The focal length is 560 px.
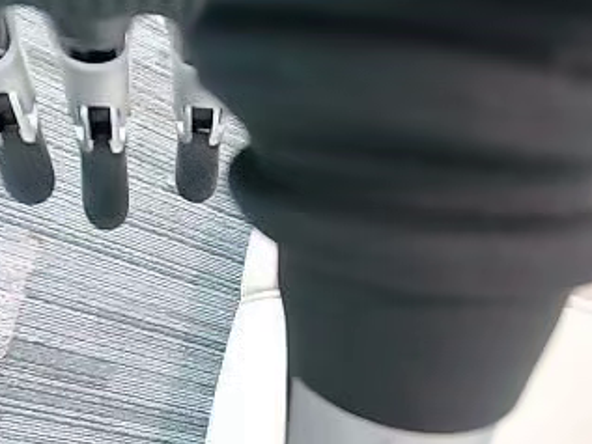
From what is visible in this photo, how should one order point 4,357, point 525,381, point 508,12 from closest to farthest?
point 508,12 → point 525,381 → point 4,357

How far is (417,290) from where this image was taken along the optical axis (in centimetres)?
6.3

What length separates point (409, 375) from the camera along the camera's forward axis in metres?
0.065

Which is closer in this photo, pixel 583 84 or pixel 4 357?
pixel 583 84

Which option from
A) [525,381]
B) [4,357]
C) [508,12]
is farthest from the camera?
[4,357]

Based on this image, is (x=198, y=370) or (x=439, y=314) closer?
(x=439, y=314)

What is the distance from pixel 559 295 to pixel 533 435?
0.301m

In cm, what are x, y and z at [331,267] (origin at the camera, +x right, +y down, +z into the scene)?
(0.4, 0.5, 6.5)

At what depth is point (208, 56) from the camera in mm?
66

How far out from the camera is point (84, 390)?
56.1cm

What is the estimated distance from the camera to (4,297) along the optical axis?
1.775 feet

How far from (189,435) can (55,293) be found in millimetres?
221

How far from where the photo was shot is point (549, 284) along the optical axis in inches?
2.61

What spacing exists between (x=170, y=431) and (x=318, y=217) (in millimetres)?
601

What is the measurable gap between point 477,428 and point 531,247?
0.024 meters

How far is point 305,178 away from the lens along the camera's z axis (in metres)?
0.064

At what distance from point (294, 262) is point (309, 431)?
0.024 meters

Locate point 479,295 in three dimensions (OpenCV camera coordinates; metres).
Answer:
(0.019, 0.008, 0.064)

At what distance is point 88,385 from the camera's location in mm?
564

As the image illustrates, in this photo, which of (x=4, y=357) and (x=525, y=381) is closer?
(x=525, y=381)

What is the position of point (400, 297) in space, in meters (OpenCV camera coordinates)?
(0.011, 0.008, 0.063)

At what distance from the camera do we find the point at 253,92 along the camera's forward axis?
0.062 metres

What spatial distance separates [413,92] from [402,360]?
0.028 meters
